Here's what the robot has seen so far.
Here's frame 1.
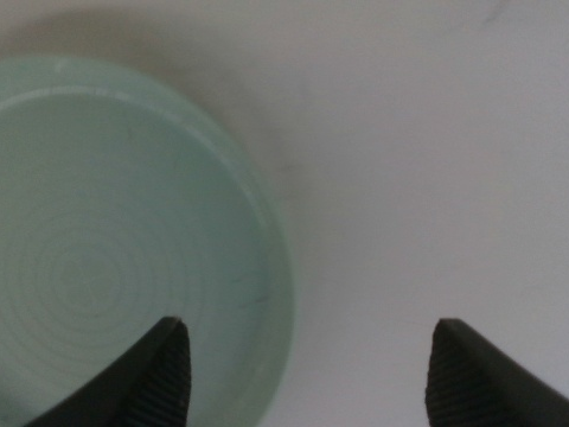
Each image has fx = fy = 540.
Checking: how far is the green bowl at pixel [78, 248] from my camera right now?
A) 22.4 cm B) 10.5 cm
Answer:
A) 22.4 cm
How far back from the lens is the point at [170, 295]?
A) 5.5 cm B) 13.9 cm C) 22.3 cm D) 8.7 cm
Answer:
C) 22.3 cm
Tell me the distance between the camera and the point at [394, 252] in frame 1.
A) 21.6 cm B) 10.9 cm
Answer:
A) 21.6 cm
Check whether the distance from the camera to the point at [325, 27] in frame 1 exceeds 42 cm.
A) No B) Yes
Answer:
A) No
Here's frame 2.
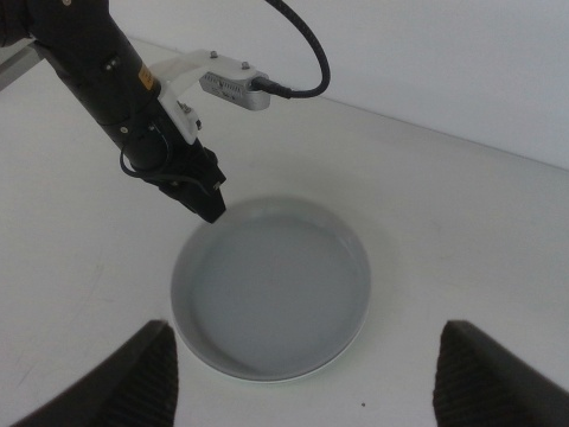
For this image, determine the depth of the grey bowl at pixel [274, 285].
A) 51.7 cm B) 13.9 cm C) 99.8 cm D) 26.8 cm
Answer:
A) 51.7 cm
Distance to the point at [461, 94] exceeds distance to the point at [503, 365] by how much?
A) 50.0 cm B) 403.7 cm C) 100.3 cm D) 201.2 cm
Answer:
A) 50.0 cm
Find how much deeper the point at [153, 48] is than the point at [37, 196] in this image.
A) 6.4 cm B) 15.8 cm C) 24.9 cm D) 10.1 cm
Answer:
B) 15.8 cm
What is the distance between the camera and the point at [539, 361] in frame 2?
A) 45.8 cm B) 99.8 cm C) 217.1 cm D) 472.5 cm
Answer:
A) 45.8 cm
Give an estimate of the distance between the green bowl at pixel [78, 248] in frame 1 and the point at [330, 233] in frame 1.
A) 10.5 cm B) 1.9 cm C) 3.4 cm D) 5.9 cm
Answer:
A) 10.5 cm
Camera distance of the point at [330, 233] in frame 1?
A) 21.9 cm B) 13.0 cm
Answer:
A) 21.9 cm
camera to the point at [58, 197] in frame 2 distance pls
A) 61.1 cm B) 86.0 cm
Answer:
A) 61.1 cm
